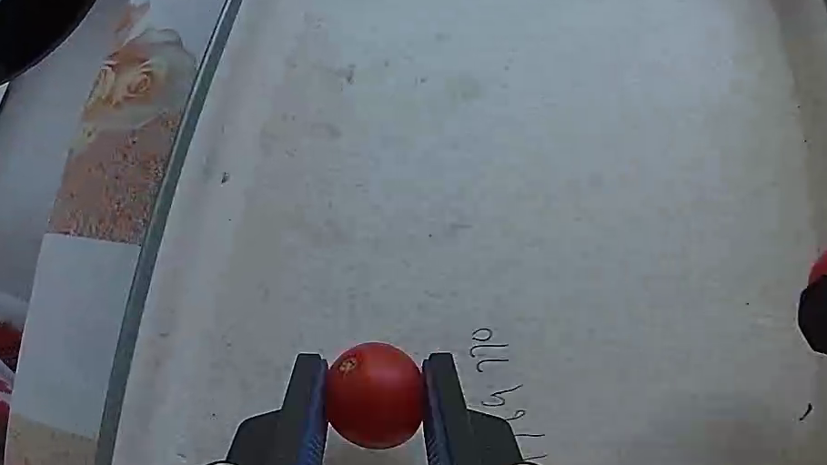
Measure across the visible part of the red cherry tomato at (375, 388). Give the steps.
Actual size: about 2.2 cm
Endpoints: (375, 342), (375, 449)
Size in the image = 449 - 342 = 107 px
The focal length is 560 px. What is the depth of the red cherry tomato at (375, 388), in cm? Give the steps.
Distance from the camera = focal length * actual size / size in the image = 560 * 2.2 / 107 = 11.5 cm
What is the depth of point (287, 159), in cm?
16.9
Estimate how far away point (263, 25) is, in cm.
17.7
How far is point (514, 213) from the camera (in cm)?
16.0
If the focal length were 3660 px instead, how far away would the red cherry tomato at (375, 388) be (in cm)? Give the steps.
Distance from the camera = focal length * actual size / size in the image = 3660 * 2.2 / 107 = 75.3 cm
